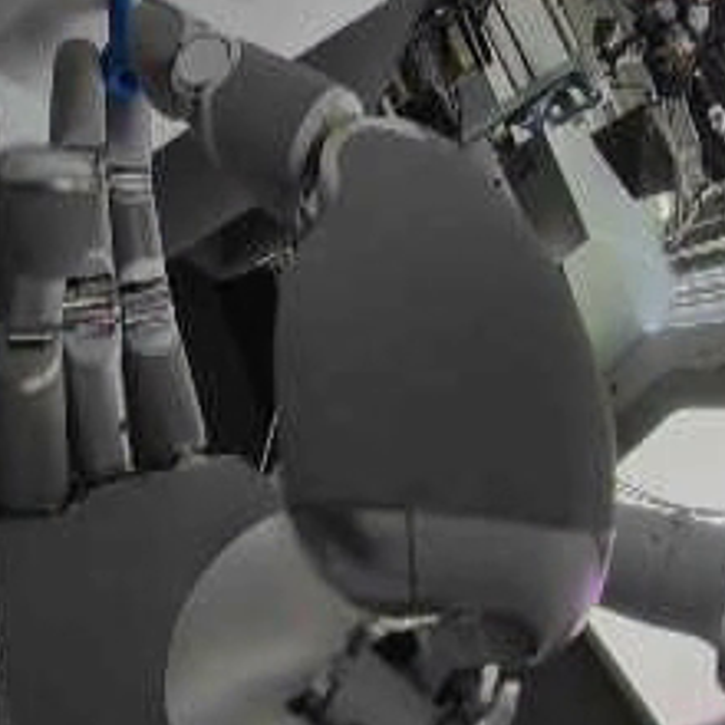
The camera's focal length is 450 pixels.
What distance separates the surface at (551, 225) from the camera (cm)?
It's 131.9cm away.

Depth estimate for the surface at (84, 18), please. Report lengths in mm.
90mm, roughly.

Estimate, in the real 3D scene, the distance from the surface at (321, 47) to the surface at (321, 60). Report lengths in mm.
Estimated: 20mm.

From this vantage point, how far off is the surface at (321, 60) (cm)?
Depth: 25.3cm.

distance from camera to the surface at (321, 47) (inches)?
That's 9.2in.

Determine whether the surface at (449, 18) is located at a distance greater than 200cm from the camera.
No

